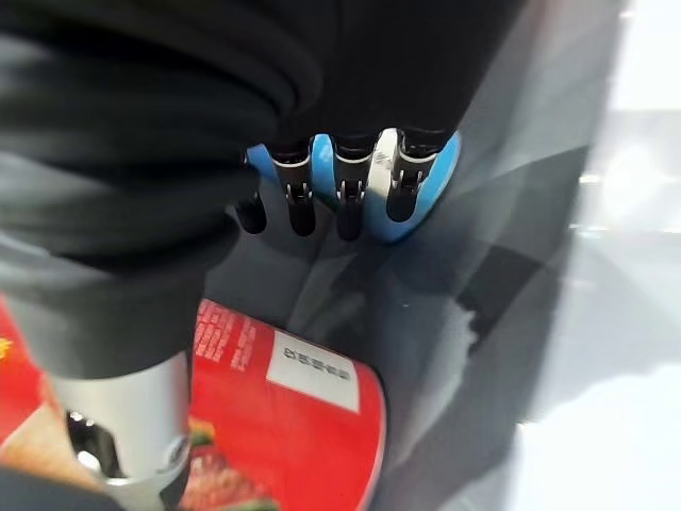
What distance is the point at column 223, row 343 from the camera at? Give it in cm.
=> 11.4 cm.
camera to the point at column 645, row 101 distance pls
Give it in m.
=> 0.086 m.
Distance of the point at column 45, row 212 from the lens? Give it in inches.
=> 1.7 in.
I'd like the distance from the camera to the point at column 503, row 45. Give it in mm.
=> 159 mm.
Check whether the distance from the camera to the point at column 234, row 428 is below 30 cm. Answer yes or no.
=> Yes.
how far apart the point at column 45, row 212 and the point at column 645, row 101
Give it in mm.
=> 132 mm.
